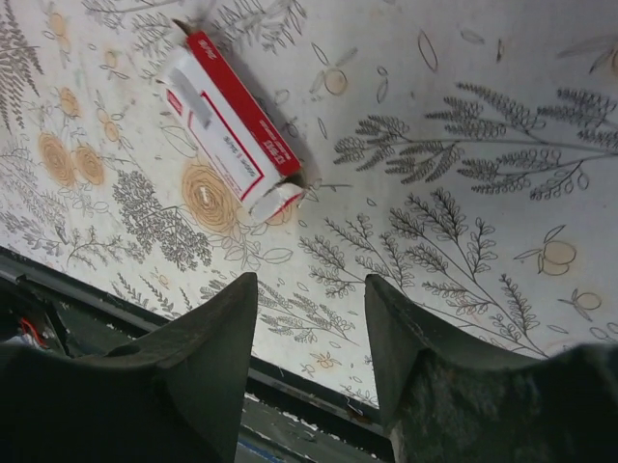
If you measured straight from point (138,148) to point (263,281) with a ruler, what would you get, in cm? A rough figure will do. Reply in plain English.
Going straight from point (138,148) to point (263,281) covers 11 cm.

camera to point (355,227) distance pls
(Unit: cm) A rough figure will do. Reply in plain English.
Point (355,227) lies at roughly 16 cm from the camera.

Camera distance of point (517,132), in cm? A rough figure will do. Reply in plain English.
Seen from the camera, point (517,132) lies at a depth of 12 cm.

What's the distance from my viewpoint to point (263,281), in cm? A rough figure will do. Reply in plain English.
The camera sees point (263,281) at a depth of 21 cm.

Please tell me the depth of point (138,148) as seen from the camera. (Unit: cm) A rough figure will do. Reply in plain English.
Along the camera's viewing axis, point (138,148) is 22 cm out.

